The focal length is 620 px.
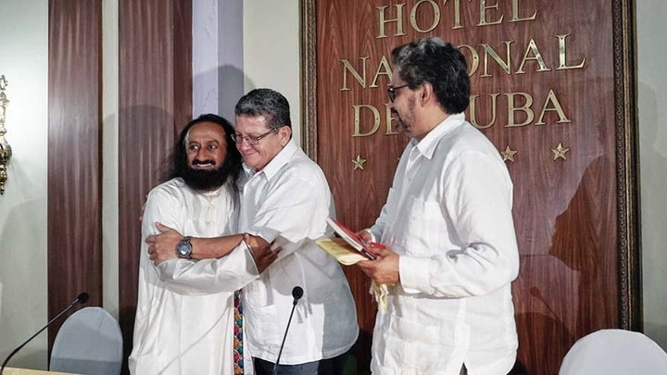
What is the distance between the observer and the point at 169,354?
2.32 metres

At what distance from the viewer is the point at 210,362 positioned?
2.33m

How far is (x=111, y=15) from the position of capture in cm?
343

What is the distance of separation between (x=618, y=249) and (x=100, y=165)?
2.65m

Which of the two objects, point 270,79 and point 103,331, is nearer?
point 103,331

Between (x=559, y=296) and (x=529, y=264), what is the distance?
0.19 metres

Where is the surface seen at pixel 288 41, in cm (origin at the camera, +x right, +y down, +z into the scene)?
(-24, -80, 335)

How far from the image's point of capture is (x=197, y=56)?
10.9 feet

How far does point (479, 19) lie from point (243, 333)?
6.02 feet

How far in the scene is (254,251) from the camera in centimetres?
209

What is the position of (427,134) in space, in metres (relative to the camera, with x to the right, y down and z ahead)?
(0.27, -0.15, 1.77)

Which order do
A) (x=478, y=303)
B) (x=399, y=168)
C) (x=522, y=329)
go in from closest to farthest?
(x=478, y=303) < (x=399, y=168) < (x=522, y=329)

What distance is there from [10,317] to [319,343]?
245 centimetres

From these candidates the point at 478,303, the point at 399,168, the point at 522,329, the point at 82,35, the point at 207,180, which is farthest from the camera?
the point at 82,35

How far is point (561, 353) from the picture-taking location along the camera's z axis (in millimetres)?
2834

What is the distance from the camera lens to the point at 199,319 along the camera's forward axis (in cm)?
232

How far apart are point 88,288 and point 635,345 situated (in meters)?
2.69

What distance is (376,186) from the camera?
3168 millimetres

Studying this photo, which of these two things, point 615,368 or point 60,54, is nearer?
point 615,368

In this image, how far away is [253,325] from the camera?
2.21m

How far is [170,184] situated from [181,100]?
0.88 m

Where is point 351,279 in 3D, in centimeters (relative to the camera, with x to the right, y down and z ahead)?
(9, 48, 324)

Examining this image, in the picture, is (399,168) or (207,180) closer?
(399,168)
